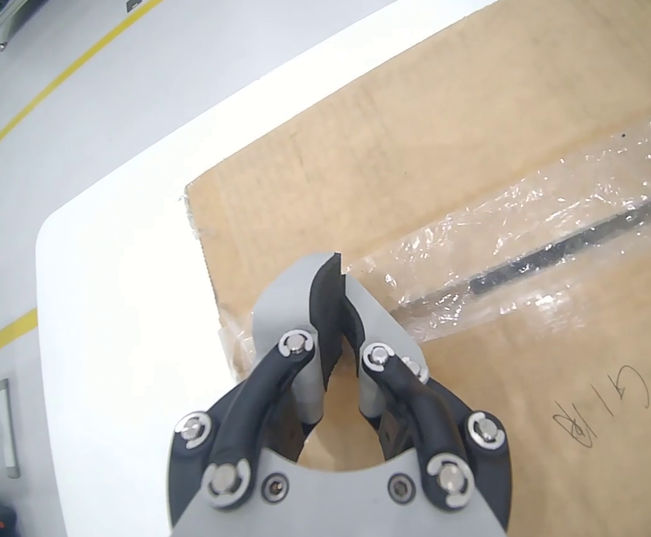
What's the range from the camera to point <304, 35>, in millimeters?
1203 mm.
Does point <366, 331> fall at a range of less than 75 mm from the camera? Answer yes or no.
No.
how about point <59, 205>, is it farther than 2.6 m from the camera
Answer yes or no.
No.
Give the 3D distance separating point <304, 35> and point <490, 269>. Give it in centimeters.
145.0 cm.
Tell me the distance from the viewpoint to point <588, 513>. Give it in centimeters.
9.1 cm.
